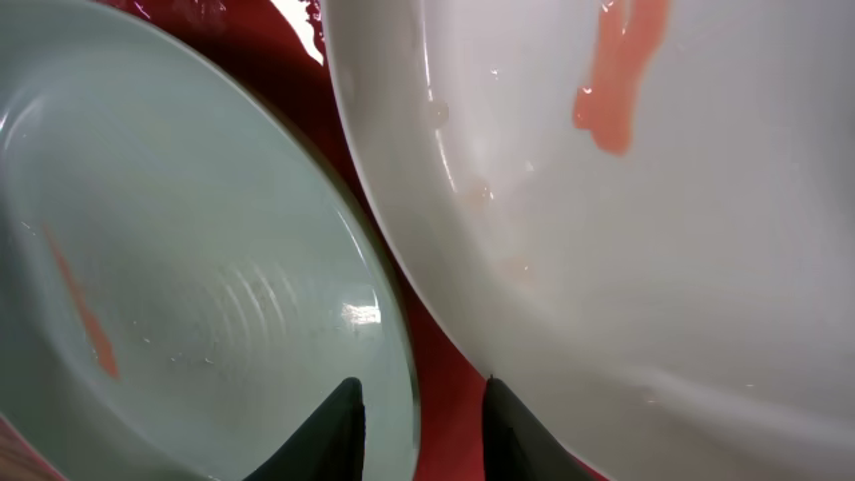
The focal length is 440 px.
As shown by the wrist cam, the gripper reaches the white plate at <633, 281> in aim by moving up.
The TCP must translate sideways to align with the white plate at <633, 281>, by 4.3 cm to the right.
